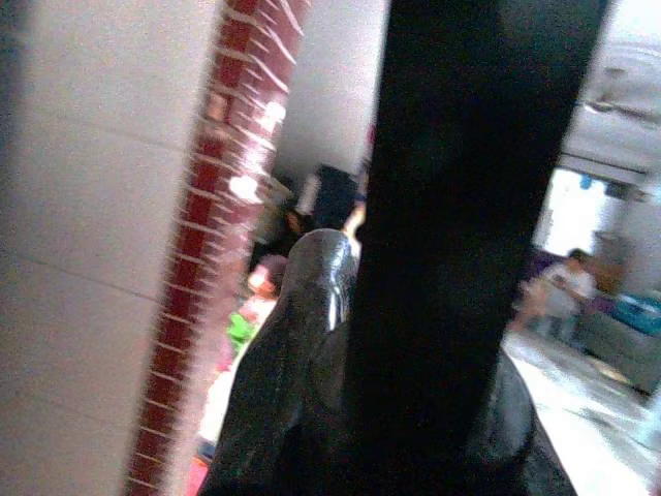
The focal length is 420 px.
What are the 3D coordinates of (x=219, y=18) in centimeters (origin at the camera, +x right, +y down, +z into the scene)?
(-15.3, -30.6, 56.3)

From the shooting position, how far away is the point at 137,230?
654 millimetres

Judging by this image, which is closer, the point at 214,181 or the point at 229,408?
the point at 229,408

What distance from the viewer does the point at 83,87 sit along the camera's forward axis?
0.630 meters

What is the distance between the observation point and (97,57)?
61.8 cm

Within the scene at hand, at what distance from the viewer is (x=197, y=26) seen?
57.9 cm

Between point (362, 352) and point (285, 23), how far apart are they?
668 millimetres

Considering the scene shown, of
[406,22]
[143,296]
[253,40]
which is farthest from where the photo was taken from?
[143,296]

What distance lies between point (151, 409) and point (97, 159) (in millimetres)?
409

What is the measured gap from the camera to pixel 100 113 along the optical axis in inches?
24.90

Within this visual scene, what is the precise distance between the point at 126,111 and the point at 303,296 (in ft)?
2.163

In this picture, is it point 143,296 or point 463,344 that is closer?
point 463,344

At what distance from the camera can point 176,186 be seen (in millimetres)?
627

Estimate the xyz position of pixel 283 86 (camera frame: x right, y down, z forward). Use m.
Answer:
(-0.082, -0.264, 0.695)

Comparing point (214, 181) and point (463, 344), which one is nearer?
point (463, 344)

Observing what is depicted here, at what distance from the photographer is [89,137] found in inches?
25.33

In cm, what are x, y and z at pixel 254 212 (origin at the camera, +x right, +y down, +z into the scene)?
(-13.9, -5.9, 74.2)

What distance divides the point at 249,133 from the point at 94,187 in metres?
0.263

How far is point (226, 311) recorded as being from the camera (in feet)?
2.436

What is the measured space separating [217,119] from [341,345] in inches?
22.97

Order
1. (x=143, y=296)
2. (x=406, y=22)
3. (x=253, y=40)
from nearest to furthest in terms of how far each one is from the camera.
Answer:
(x=406, y=22), (x=253, y=40), (x=143, y=296)

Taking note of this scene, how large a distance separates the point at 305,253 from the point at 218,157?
1.794 ft

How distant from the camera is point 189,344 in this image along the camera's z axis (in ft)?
2.165
